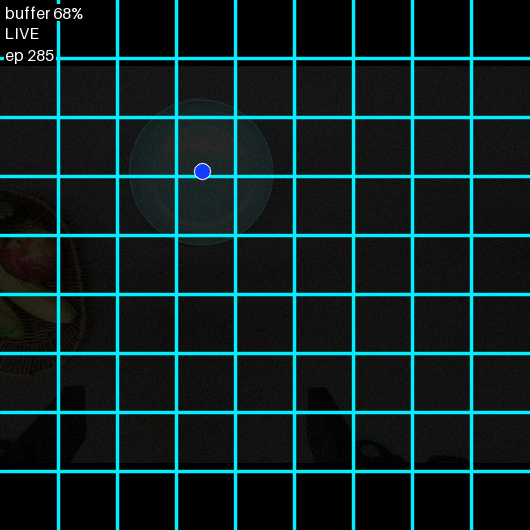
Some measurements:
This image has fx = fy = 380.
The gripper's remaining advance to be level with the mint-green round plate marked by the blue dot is 15.0 in.
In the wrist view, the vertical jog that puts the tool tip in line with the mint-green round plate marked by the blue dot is 5.6 in up.
